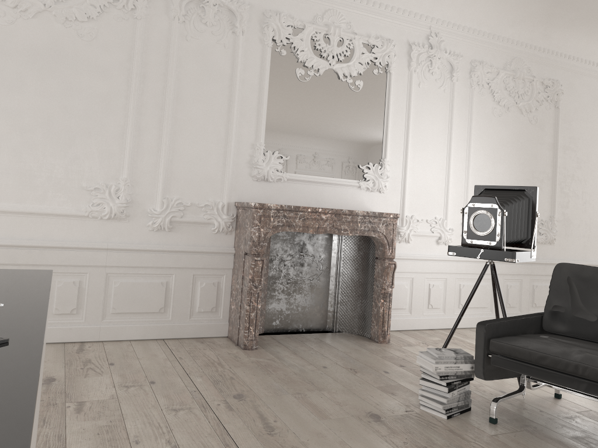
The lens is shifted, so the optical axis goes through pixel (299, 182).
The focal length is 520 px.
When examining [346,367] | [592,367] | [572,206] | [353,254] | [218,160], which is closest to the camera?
[592,367]

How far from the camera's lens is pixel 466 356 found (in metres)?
3.25

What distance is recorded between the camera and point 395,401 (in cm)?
337

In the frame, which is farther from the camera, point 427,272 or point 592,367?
point 427,272

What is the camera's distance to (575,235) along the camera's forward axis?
6.70 metres

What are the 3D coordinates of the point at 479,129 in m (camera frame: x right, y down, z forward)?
(2.11, -0.63, 6.06)

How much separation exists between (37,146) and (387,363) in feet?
10.9

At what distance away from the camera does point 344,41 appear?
209 inches

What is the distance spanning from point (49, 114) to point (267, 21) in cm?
211

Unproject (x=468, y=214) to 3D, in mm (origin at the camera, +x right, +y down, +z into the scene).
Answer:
(1289, 246, 3935)

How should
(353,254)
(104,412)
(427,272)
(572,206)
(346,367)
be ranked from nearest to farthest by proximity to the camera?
(104,412)
(346,367)
(353,254)
(427,272)
(572,206)

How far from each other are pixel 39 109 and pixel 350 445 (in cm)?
338

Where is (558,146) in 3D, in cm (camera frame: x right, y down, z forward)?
(330, -46, 656)

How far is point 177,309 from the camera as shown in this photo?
4.55m

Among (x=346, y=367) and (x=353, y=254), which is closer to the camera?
(x=346, y=367)

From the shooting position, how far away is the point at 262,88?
492cm

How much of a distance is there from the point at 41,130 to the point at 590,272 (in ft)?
13.8

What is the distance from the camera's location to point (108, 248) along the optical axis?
4286 millimetres

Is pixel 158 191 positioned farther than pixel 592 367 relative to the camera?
Yes

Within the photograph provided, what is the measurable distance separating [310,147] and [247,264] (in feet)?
4.54

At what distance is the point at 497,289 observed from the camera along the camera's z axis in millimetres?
3902

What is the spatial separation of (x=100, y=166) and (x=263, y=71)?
67.9 inches

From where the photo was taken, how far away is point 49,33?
4176mm
